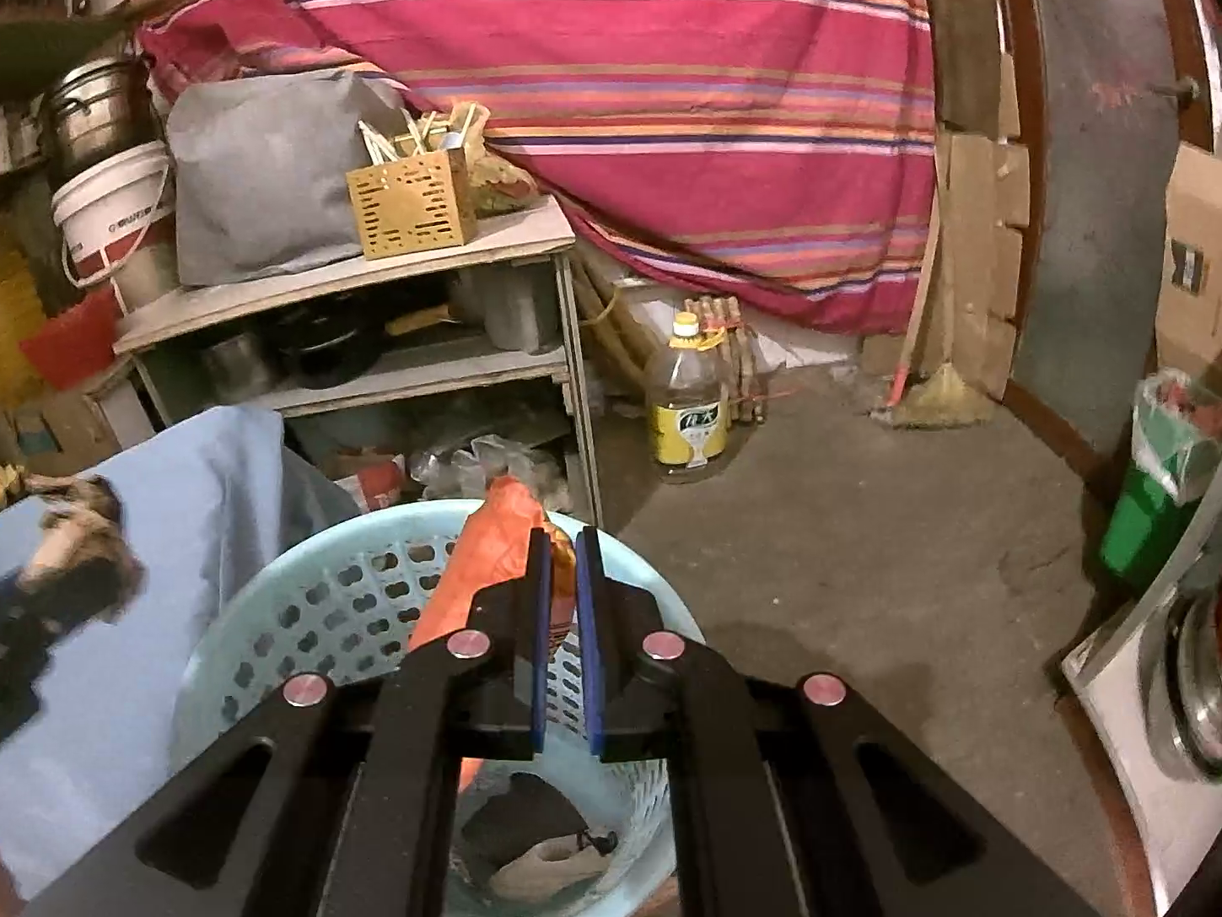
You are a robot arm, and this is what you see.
Query: Could you tell me the width of the oil bottle at (684, 380)? I need it in centimetres. A rough figure will do. Digits only.
Result: 16
Query: Of the two, the oil bottle at (684, 380) and the pale-blue laundry basket at (337, 604), which is closest to the camera?
Result: pale-blue laundry basket
